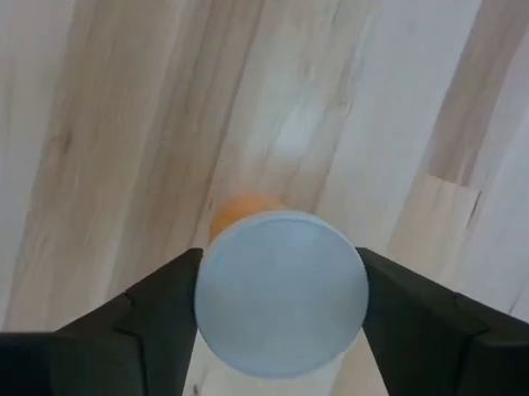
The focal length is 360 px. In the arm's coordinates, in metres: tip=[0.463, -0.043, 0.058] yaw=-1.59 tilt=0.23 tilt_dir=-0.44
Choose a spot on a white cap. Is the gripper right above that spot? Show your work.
White cap: pixel (280, 303)
Spot straight below the gripper: (277, 260)
Gap right in the image ≈ -0.003 m
Gap up in the image ≈ -0.005 m
Image right, in the arm's axes = (cos(yaw), sin(yaw)) = (cos(-1.59), sin(-1.59)) = (-0.019, -1.000)
Image up, in the arm's axes = (-sin(yaw), cos(yaw)) = (1.000, -0.019)
Move = gap right * image right + gap up * image up = -0.003 * (-0.019, -1.000) + (-0.005) * (1.000, -0.019) = (-0.005, 0.003) m
Target = tip + move = (0.463, -0.043) + (-0.005, 0.003) = (0.458, -0.040) m
Distance to move = sqrt((-0.005)^2 + 0.003^2) = 0.006 m
Lined up (within 0.02 m)? 0.006 < 0.02, so yes
